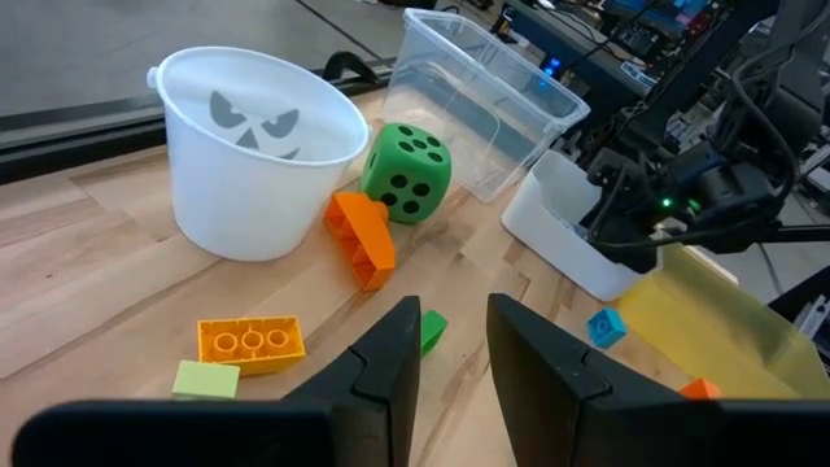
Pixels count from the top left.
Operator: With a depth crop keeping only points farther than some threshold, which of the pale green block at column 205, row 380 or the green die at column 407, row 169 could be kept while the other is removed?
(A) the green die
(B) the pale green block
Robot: (A)
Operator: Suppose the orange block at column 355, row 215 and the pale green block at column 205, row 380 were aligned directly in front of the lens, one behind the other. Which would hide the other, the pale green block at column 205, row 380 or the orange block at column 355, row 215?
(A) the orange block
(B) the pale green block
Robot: (B)
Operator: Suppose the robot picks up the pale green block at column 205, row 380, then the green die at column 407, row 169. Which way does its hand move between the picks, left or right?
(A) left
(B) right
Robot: (B)
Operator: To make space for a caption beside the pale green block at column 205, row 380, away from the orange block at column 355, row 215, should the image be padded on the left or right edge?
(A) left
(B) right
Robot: (A)
